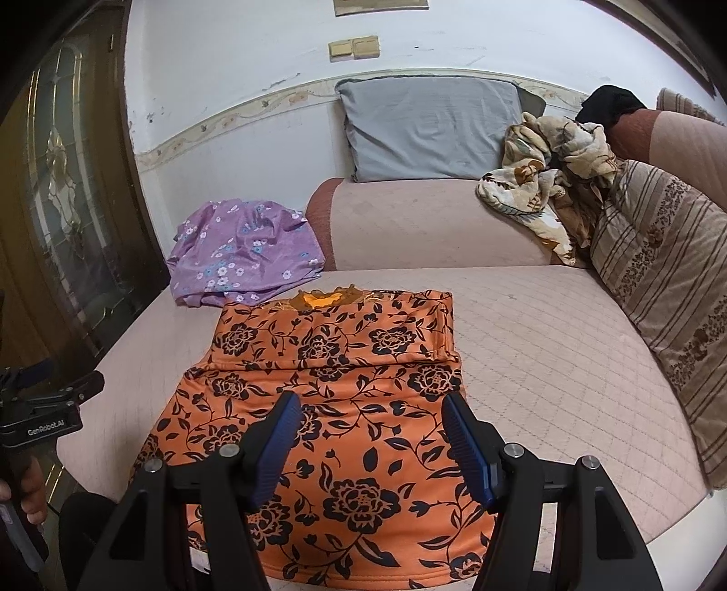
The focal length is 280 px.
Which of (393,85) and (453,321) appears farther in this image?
(393,85)

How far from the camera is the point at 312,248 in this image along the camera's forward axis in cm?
73.0

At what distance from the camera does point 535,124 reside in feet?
1.86

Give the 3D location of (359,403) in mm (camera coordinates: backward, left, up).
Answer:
(-356, 12, -110)

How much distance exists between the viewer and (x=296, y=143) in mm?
834

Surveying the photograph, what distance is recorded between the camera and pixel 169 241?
107.6 centimetres

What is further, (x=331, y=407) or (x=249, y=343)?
(x=249, y=343)

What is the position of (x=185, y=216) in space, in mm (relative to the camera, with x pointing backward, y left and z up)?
(-1026, 850, 477)

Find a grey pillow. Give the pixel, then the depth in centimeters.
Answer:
[432, 129], 67.8 centimeters

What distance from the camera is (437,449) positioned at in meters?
0.30

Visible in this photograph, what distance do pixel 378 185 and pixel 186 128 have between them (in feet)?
2.97

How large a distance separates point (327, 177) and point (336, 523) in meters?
0.99

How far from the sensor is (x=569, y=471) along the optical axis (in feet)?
0.20

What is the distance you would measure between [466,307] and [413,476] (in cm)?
36.5

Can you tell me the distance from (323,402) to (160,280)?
1.21m

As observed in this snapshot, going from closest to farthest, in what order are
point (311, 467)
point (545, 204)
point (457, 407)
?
1. point (457, 407)
2. point (311, 467)
3. point (545, 204)

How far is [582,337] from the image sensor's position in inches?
16.59

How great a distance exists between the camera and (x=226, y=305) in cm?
54.2
